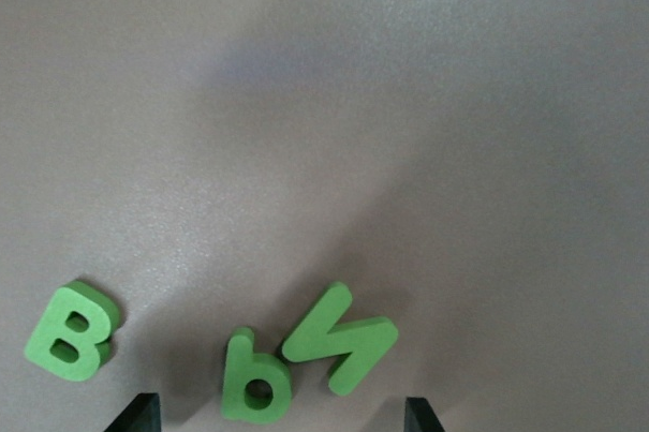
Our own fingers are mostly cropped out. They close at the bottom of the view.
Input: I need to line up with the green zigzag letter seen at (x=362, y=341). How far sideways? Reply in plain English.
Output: Laterally, the green zigzag letter seen at (x=362, y=341) lies away from the gripper tips by 1.1 inches to the right.
